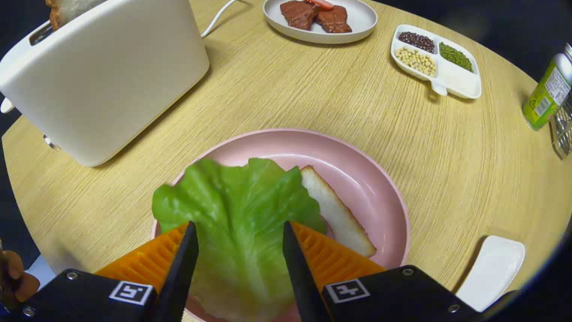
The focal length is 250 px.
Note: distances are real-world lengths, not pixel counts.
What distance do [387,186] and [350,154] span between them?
1.79 inches

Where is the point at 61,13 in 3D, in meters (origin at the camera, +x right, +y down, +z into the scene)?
(-0.171, -0.127, 0.094)

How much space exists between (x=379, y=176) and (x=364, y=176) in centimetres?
1.5

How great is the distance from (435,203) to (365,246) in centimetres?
10.2

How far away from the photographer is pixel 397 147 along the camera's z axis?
0.25m

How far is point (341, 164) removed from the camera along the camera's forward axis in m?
0.22

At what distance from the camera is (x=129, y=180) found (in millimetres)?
231

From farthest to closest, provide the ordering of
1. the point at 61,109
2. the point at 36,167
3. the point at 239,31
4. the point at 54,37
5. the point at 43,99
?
the point at 239,31 → the point at 36,167 → the point at 61,109 → the point at 43,99 → the point at 54,37

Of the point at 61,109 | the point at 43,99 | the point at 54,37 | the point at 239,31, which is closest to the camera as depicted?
the point at 54,37

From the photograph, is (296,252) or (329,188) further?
(329,188)

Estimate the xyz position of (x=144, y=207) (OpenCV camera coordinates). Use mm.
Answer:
(-139, 59, 217)

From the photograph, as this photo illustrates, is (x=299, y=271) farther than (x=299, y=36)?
No

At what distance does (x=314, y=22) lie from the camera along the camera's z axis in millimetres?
362

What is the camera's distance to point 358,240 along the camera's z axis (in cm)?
18.0

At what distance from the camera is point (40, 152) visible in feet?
0.81

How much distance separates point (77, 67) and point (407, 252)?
0.31 meters

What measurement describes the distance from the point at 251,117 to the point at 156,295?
0.23 metres

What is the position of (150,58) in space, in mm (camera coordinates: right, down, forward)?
(-129, -111, 192)

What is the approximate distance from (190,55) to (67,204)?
0.857 ft

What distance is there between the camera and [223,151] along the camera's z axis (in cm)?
22.2

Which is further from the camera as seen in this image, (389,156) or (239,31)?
(239,31)

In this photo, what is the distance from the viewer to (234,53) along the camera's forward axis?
1.084 feet

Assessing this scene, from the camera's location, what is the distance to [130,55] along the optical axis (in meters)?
0.17
